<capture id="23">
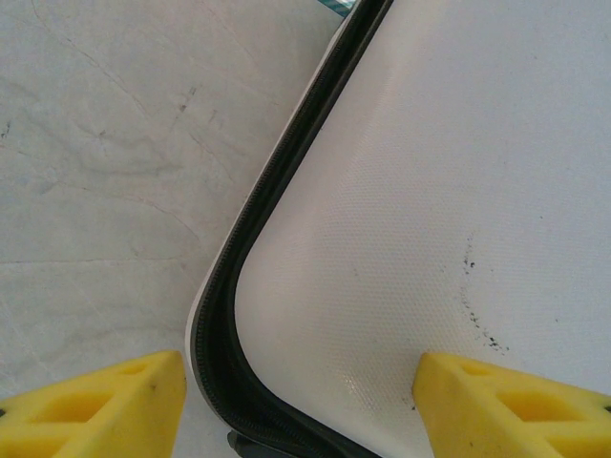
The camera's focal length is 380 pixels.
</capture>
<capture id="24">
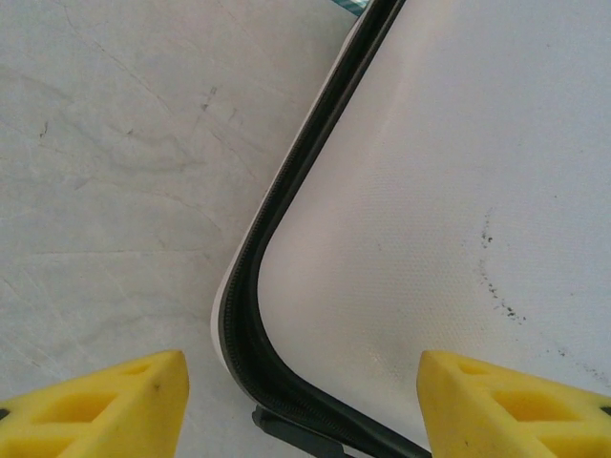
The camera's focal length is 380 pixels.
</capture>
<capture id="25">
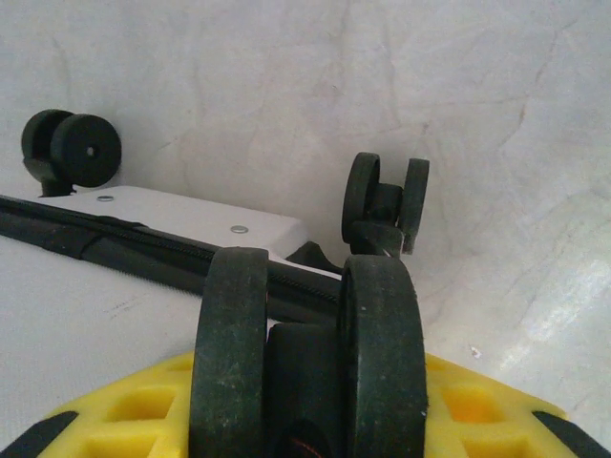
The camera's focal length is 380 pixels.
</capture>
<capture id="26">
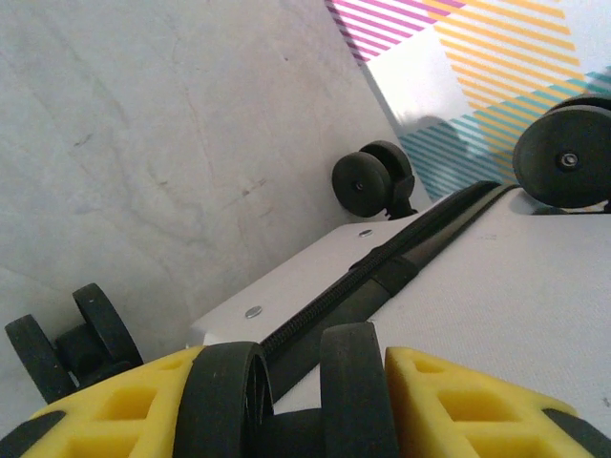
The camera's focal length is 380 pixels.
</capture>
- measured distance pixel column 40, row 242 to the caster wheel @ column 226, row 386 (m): 0.19
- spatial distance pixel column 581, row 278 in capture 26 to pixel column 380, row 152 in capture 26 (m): 0.21
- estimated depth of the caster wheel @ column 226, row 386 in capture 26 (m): 0.07
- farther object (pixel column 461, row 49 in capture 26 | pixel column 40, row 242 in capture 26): pixel column 461, row 49 in capture 26
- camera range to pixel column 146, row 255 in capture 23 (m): 0.25
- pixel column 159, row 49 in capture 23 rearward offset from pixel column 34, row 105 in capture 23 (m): 0.05
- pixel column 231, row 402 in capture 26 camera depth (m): 0.07
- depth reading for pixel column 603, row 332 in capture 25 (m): 0.23
